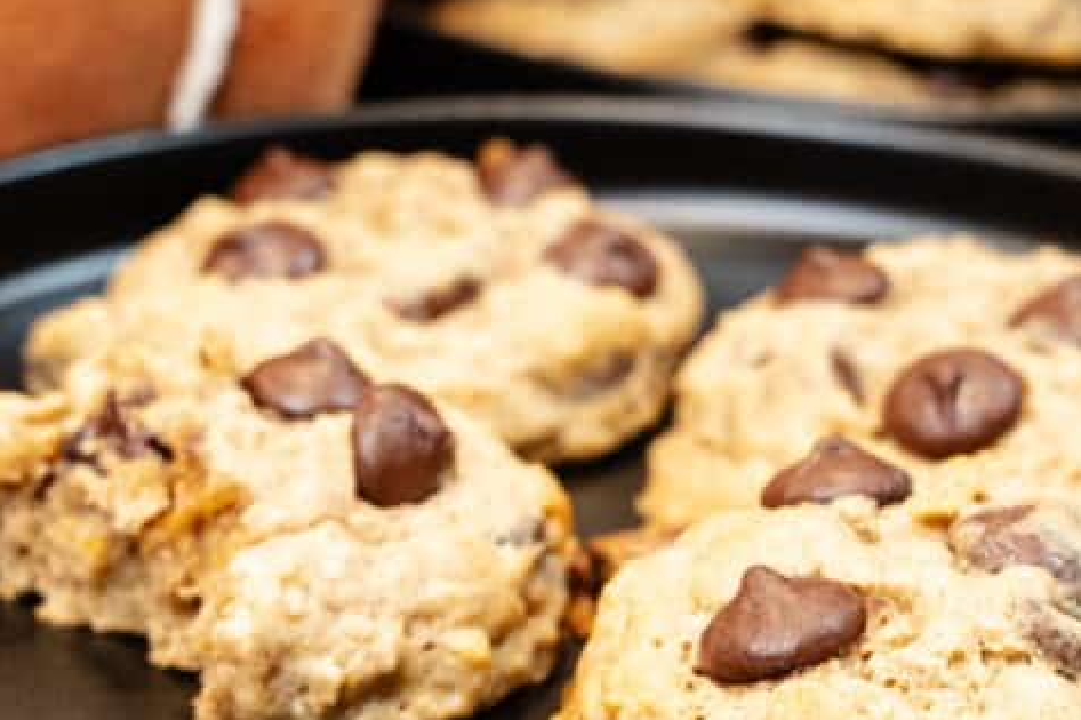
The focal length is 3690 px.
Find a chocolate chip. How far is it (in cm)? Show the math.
Position in the image: (780, 627)
Edges: (698, 654), (860, 600)
Size in pixels = sqrt((860 - 698)^2 + (654 - 600)^2) = 171 px
Real size: about 1.4 cm
Distance = focal length * real size / size in pixels = 3690 * 1.4 / 171 = 30.2 cm
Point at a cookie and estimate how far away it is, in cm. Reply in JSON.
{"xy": [940, 680], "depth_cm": 30.5}
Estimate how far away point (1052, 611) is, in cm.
30.8
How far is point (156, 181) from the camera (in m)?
0.430
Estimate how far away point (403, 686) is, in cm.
33.4
